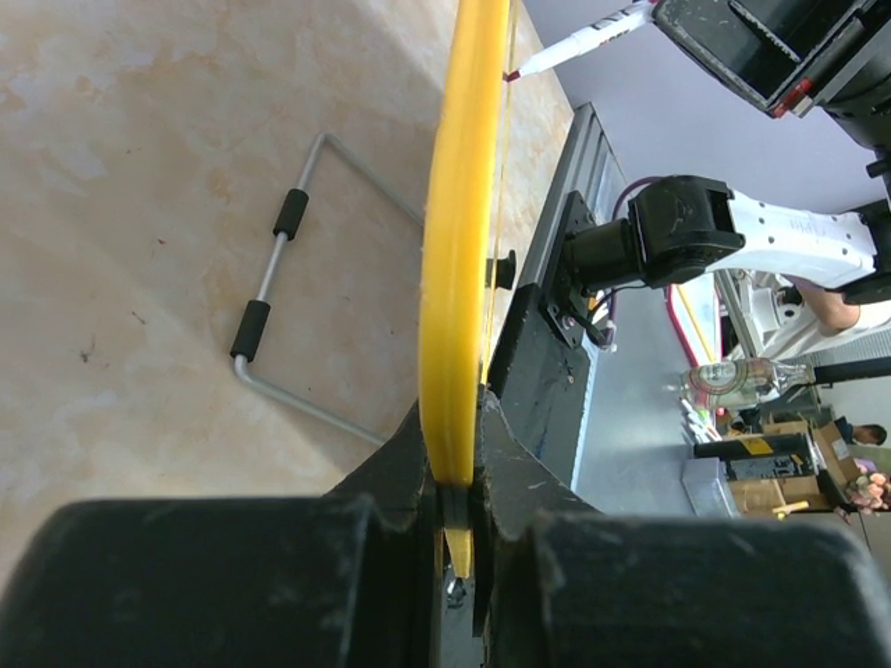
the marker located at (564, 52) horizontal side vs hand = right
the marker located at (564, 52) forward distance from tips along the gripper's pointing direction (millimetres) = 172
